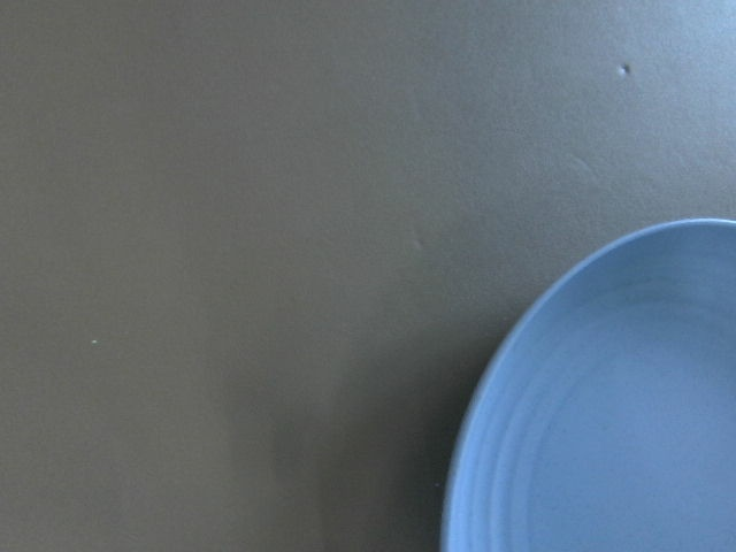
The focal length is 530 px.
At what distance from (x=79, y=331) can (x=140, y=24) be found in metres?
0.10

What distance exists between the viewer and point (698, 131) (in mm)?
239

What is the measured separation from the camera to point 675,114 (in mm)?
237

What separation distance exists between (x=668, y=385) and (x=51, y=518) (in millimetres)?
228

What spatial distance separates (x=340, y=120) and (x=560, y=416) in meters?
0.14

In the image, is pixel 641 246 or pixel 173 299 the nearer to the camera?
pixel 173 299

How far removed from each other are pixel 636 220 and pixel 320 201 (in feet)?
0.45

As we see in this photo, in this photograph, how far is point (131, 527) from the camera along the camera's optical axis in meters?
0.17

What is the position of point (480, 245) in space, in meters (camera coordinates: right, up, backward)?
(0.043, 0.013, -0.207)

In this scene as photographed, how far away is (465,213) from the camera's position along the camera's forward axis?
20.6cm

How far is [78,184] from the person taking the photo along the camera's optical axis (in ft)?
0.56

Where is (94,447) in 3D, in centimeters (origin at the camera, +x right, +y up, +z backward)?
(-8.6, -5.3, -16.7)

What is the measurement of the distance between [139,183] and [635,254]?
180mm

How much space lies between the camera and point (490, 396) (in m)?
0.19

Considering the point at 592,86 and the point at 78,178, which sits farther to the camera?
the point at 592,86

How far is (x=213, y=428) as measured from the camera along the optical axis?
0.18 m

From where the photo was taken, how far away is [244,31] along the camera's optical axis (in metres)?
0.19

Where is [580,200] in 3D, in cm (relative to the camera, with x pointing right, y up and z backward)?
(8.7, 3.2, -22.0)

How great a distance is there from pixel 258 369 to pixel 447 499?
3.28 inches

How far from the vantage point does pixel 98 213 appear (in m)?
0.17

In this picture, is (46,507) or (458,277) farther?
(458,277)

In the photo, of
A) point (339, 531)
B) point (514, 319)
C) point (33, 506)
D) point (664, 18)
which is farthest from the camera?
point (664, 18)

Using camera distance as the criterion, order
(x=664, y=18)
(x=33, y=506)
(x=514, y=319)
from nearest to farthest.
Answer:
(x=33, y=506), (x=514, y=319), (x=664, y=18)
